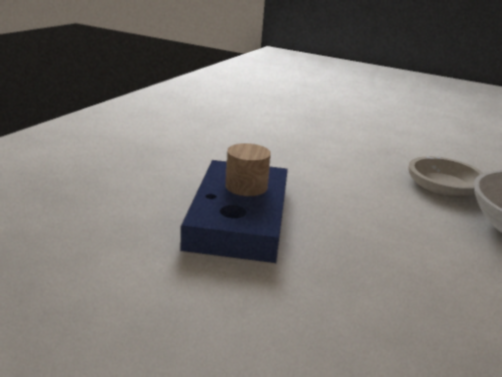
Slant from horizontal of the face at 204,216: 0 deg
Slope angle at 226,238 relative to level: 90 deg
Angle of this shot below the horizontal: 26 deg
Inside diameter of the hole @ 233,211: 1.6 cm
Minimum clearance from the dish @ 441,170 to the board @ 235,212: 9.8 cm
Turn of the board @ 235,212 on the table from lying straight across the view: 83 deg
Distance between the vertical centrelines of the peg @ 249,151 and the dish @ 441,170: 16.4 cm
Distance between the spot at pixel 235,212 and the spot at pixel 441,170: 19.5 cm
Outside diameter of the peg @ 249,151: 2.7 cm
